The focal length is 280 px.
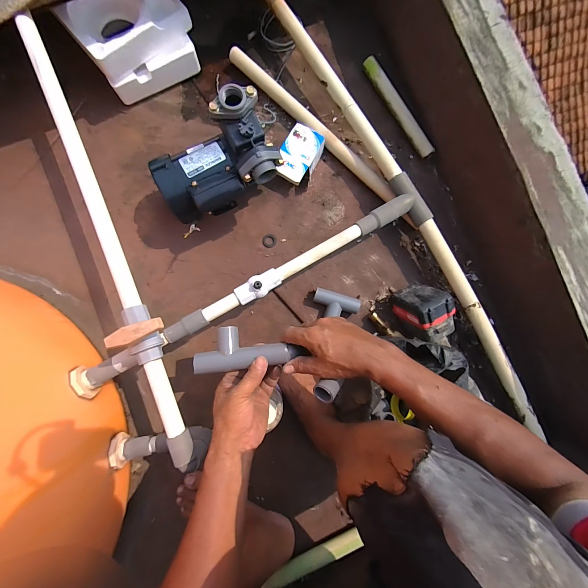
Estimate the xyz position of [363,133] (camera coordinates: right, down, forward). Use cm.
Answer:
(15.2, -34.8, 59.9)

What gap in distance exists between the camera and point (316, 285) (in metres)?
0.638

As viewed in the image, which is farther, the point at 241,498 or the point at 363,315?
the point at 363,315

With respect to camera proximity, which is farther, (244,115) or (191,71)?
(191,71)

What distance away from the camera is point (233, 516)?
1.085 ft

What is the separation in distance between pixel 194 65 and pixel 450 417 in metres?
0.854

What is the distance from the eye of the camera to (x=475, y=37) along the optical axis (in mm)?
515

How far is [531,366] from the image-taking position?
616 mm

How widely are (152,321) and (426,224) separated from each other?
549 mm

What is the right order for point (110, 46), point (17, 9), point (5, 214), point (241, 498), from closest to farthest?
1. point (241, 498)
2. point (17, 9)
3. point (110, 46)
4. point (5, 214)

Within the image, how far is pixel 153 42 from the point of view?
578mm

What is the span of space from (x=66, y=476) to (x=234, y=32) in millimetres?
961

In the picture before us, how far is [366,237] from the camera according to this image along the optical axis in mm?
654

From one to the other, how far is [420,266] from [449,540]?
57.9 cm

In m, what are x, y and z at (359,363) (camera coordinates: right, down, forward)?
(0.085, 0.092, 0.362)

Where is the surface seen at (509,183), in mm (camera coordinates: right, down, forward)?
(405, -207, 518)

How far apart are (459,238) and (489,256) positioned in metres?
0.082

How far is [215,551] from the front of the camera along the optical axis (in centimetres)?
30.3

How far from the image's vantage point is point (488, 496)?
17.3 cm

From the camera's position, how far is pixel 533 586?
0.137 m

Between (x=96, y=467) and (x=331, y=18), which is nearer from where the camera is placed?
(x=96, y=467)

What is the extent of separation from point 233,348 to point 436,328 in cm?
39.1

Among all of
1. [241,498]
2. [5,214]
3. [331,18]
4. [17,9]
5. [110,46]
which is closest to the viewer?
[241,498]
